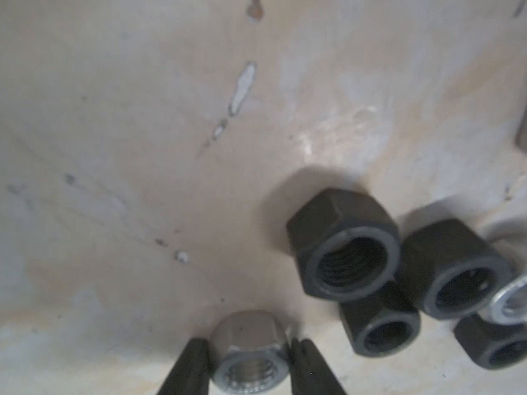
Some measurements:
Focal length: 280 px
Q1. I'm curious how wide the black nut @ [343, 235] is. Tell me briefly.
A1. Looks like 0.9 inches.

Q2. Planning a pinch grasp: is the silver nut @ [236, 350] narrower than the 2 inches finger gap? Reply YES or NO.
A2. YES

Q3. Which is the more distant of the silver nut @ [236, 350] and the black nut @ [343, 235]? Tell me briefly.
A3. The silver nut is further away.

